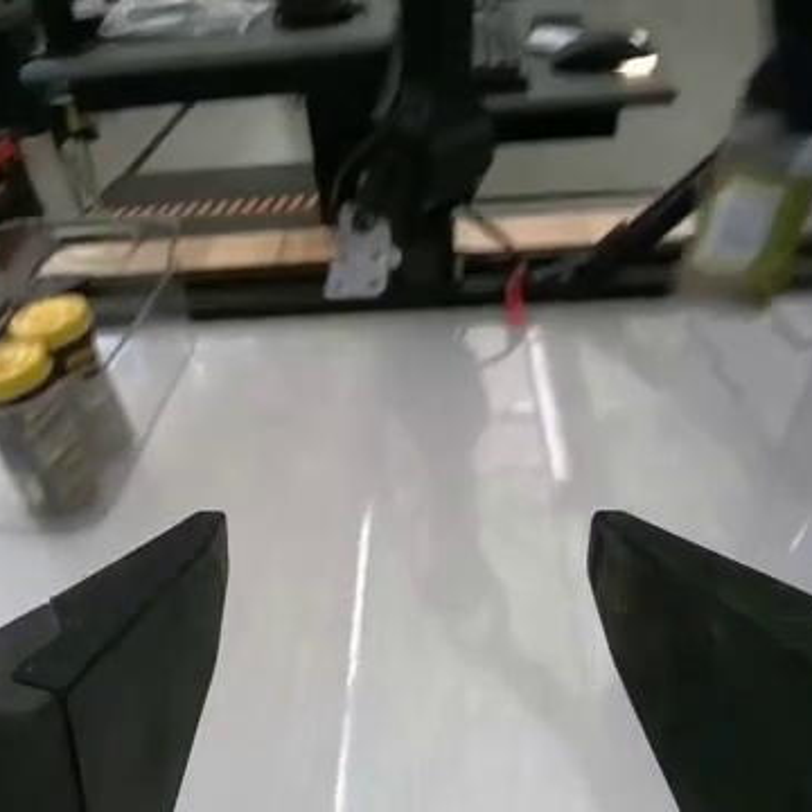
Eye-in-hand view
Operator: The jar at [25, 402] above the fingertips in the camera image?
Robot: yes
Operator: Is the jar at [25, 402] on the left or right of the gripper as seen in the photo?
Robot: left
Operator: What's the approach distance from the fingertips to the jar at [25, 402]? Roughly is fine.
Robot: 29 centimeters
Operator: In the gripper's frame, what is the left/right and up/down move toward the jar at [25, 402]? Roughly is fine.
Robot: 19 centimeters left, 8 centimeters down
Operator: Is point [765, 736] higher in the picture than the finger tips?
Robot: no
